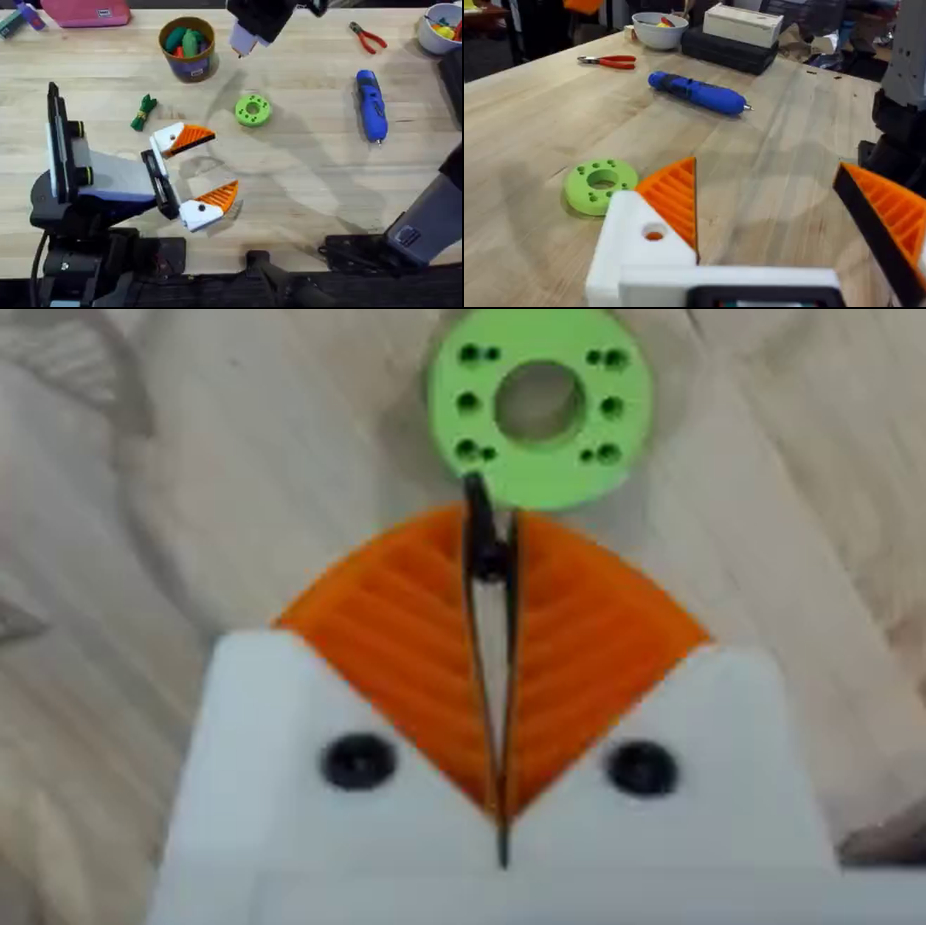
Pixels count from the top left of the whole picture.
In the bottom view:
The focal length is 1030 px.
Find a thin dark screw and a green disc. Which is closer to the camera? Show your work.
Thin dark screw: pixel (483, 549), depth ≈ 18.6 cm
Green disc: pixel (538, 403), depth ≈ 42.6 cm
Comparison: 18.6 < 42.6
Closer: thin dark screw
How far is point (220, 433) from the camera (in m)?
0.42
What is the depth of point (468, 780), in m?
0.15
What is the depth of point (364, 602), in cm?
17.3
